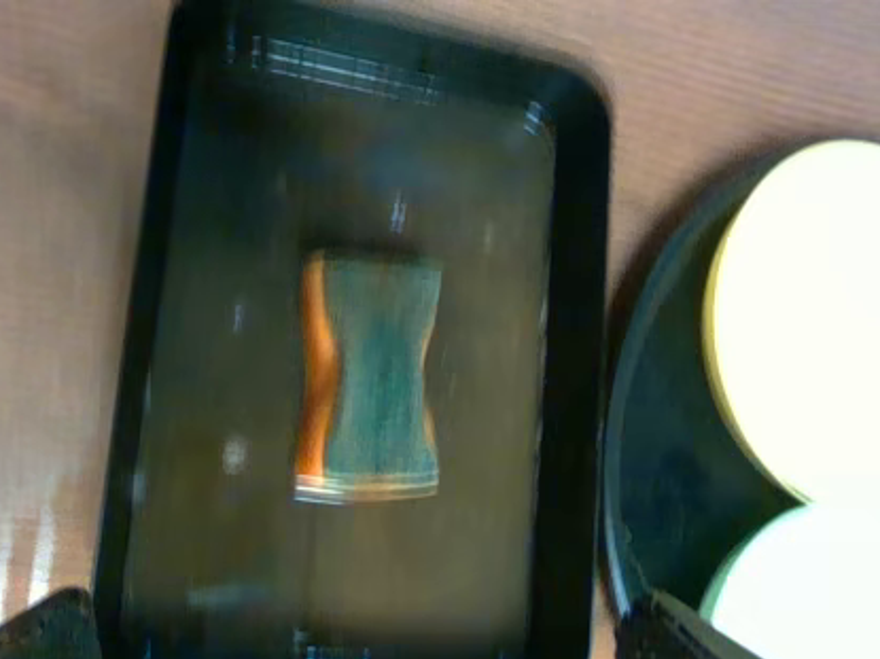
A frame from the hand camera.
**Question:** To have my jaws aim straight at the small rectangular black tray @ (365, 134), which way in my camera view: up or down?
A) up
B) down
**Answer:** A) up

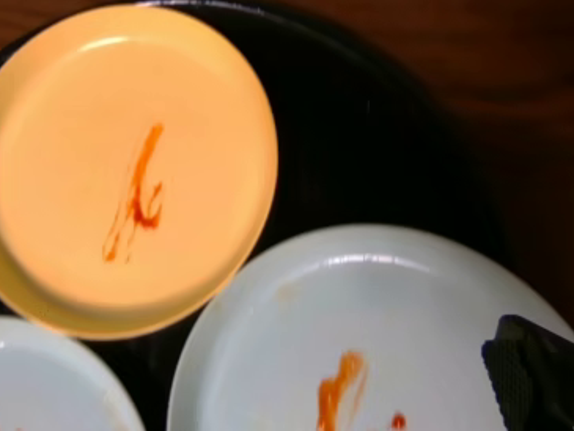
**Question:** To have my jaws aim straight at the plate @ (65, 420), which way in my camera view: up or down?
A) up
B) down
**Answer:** B) down

